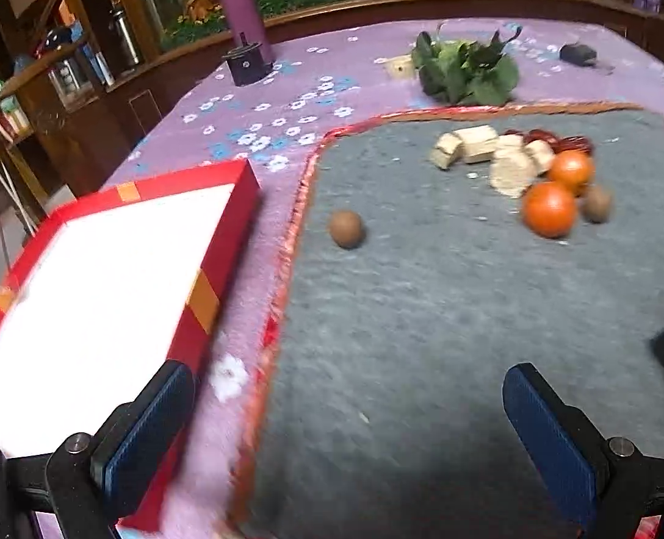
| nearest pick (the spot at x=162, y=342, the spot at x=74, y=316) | spot at x=162, y=342 |
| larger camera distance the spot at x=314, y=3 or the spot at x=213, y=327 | spot at x=314, y=3 |
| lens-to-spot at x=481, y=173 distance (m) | 0.27 |
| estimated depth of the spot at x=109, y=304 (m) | 0.24 |
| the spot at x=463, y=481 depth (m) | 0.13 |
